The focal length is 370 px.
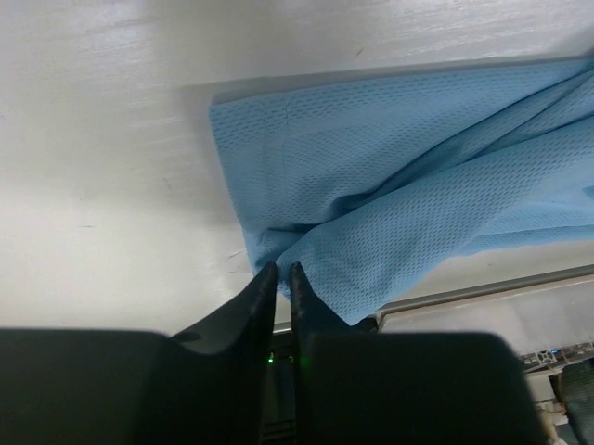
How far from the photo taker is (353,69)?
0.348ft

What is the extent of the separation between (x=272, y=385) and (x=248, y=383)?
246 mm

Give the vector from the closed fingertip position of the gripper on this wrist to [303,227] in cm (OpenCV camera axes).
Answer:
(0.9, -1.6, 1.7)

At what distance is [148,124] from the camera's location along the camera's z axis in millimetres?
111

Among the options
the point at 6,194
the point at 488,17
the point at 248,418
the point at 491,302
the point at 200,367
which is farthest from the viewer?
the point at 491,302

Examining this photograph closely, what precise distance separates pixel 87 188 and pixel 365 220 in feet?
0.34

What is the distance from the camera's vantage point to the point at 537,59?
0.373 ft

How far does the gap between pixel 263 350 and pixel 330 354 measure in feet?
0.23

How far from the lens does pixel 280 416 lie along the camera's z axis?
0.963 feet

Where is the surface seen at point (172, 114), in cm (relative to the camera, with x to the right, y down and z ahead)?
(-3.7, -3.3, 10.9)

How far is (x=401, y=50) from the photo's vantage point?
10.3cm

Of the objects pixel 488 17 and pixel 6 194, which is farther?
pixel 6 194

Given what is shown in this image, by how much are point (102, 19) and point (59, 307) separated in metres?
0.18

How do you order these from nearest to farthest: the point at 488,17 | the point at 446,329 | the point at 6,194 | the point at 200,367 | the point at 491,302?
the point at 200,367 < the point at 488,17 < the point at 6,194 < the point at 491,302 < the point at 446,329

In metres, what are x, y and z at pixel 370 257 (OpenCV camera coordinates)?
(0.030, 0.013, 0.149)

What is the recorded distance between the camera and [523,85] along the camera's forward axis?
11.8cm

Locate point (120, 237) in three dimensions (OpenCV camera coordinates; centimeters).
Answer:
(-7.8, 0.5, 16.0)

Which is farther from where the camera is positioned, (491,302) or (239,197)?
(491,302)

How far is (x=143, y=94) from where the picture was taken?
0.10m

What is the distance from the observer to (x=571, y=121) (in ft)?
0.41

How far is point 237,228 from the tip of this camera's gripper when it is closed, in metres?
0.03

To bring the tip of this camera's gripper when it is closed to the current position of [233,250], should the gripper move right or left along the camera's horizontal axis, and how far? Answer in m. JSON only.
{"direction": "left", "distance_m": 0.026}

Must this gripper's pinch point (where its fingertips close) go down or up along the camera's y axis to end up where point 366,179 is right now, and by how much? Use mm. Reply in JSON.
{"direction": "up", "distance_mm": 35}

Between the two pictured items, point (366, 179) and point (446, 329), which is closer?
point (366, 179)

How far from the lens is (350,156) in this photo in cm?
13.4

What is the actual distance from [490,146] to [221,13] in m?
0.10

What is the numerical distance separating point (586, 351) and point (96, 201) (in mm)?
993
